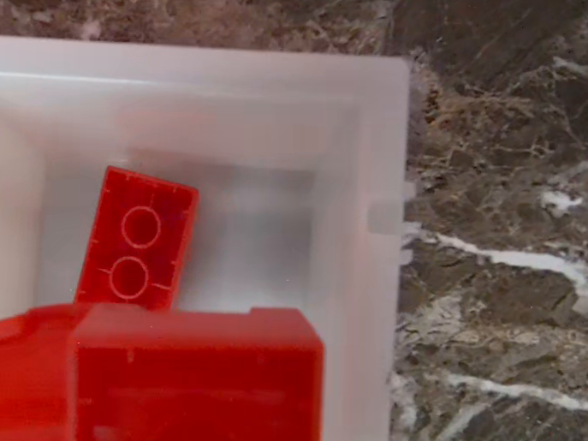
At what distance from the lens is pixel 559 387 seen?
21.7cm

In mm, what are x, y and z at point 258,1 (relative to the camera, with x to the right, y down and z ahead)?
(-15, -76, 220)

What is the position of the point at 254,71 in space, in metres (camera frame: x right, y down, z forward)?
(-0.010, -0.032, 0.136)

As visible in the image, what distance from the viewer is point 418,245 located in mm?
217

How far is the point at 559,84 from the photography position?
0.228 meters

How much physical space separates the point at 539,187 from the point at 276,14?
0.109 meters

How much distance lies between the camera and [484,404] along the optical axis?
0.213 meters

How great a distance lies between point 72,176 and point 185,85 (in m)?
0.092

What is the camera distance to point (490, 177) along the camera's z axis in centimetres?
22.2

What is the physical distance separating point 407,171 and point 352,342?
99 mm

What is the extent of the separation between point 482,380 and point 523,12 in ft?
0.403

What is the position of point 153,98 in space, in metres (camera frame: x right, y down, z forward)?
(-0.035, -0.028, 0.139)

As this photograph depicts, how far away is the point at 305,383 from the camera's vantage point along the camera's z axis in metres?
0.067

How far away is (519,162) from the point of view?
223 mm

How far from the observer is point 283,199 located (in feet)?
0.693

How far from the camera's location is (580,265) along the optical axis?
0.221 metres
